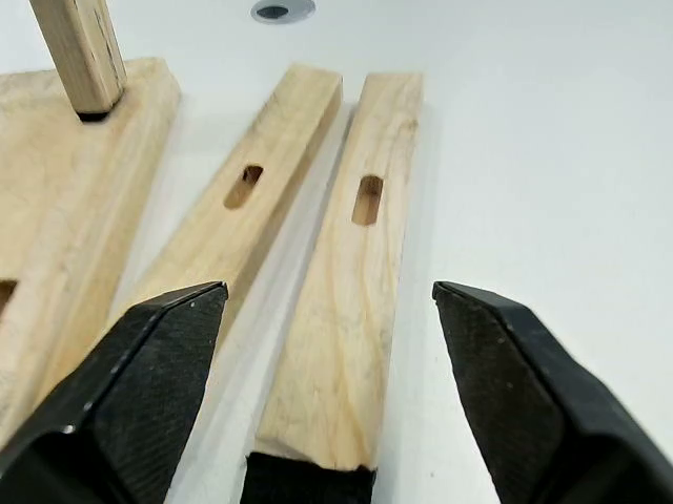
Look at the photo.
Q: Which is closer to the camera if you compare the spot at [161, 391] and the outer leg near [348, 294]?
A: spot at [161, 391]
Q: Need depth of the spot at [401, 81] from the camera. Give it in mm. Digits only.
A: 196
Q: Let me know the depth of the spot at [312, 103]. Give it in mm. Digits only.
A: 191
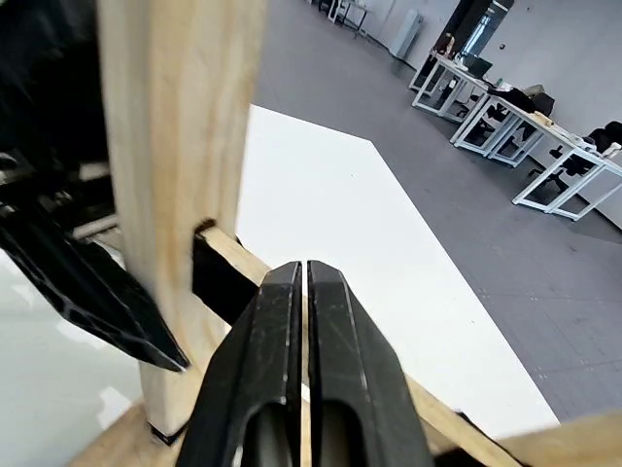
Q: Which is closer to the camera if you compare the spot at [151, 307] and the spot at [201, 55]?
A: spot at [201, 55]
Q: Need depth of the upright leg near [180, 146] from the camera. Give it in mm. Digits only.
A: 77
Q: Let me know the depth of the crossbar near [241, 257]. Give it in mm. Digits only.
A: 95
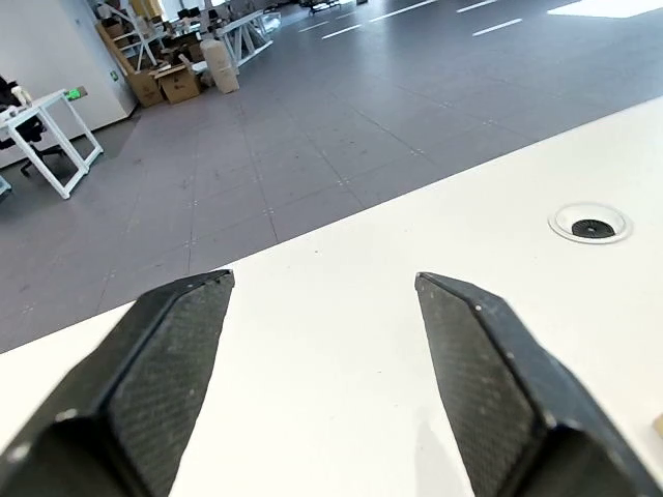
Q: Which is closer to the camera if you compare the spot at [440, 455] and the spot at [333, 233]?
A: spot at [440, 455]
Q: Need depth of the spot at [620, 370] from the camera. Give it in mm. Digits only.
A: 201
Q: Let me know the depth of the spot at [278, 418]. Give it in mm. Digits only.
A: 232
